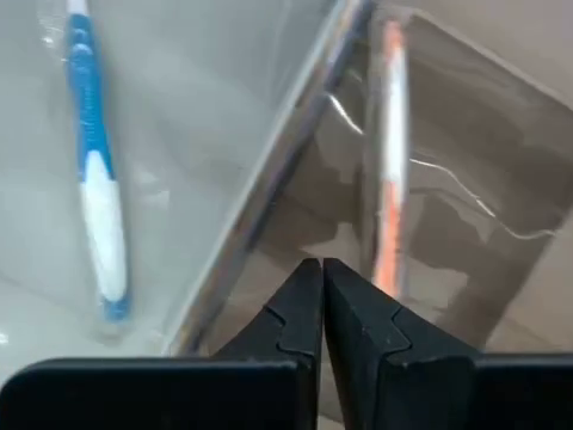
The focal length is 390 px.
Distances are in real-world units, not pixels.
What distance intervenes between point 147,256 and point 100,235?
0.020 m

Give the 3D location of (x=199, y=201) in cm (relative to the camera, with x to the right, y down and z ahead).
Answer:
(-3.6, -0.6, 16.3)

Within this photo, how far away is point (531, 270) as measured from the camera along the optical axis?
0.572ft

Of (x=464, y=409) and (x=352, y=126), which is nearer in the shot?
(x=464, y=409)

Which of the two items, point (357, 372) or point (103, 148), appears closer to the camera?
point (357, 372)

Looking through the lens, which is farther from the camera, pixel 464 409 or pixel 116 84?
pixel 116 84

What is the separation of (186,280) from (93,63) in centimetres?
9.4

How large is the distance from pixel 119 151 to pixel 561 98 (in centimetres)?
18.5

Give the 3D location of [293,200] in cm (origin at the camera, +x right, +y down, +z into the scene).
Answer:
(0.3, -0.6, 16.5)

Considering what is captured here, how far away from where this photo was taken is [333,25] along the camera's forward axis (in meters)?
0.150

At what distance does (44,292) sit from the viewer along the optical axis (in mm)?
170

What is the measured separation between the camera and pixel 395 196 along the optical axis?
14.5 cm

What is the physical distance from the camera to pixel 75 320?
0.172m

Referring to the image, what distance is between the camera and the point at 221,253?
0.169m

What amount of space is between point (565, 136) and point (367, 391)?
0.506 ft

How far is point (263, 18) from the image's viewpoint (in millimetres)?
149

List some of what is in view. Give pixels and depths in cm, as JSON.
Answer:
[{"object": "blue toothbrush", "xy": [93, 179], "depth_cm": 15.4}]

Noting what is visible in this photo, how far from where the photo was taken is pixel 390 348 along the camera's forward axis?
0.062 metres
